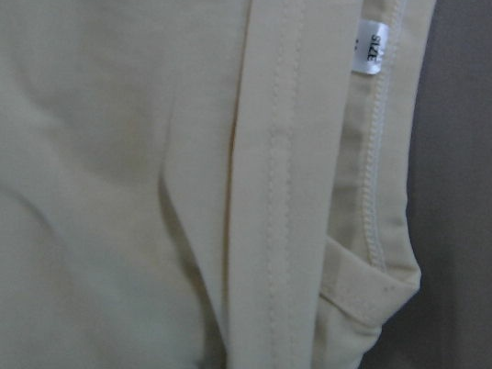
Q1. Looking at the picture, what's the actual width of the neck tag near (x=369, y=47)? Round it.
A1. 0.01 m

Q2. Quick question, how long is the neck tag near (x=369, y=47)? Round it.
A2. 0.02 m

